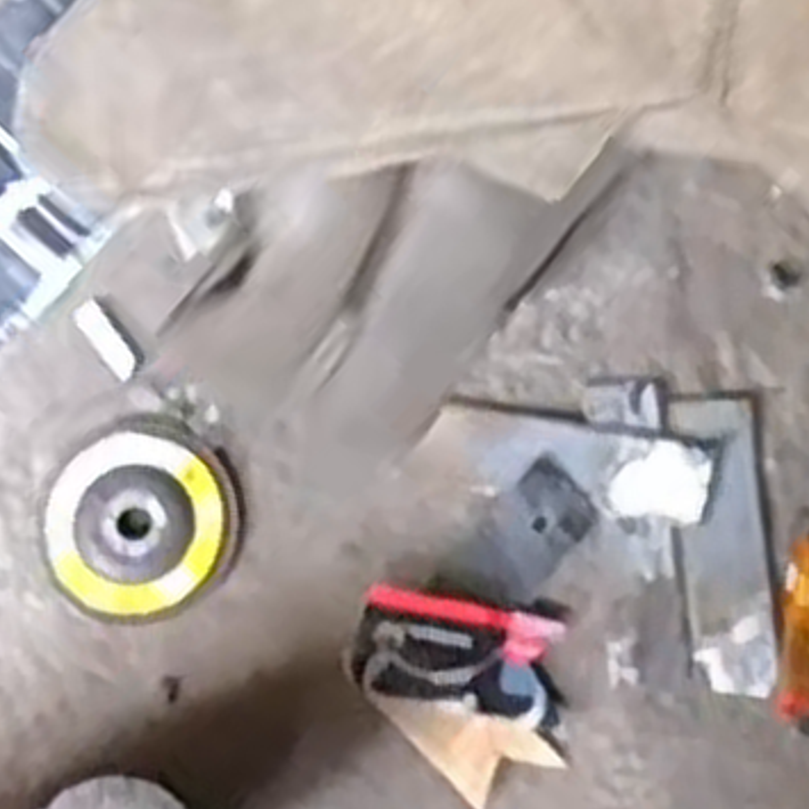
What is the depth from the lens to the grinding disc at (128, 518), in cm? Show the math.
Edges: (141, 414), (141, 622)
Physical size across the line of sight ≈ 8.8 cm
Apparent size = 622 - 414 = 208 px
Focal length ≈ 1770 px
Depth = focal length · physical size / apparent size = 1770 · 8.8 / 208 = 74.9 cm
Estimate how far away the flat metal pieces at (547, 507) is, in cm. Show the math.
Edges: (432, 571), (775, 571)
Physical size across the line of sight ≈ 14.6 cm
Apparent size = 775 - 432 = 343 px
Depth = focal length · physical size / apparent size = 1770 · 14.6 / 343 = 75.3 cm
